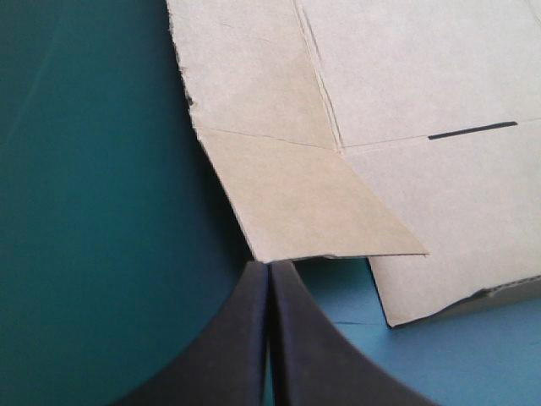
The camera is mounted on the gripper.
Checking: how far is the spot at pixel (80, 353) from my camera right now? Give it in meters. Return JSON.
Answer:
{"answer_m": 0.211}
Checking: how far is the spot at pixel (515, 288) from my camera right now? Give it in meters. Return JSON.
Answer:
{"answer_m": 0.222}
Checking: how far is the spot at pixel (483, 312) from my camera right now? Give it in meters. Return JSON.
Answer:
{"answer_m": 0.217}
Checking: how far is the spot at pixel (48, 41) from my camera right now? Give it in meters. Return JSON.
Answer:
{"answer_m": 0.298}
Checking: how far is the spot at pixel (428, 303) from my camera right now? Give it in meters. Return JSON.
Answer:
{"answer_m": 0.219}
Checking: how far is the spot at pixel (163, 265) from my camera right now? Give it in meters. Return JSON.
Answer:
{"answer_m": 0.230}
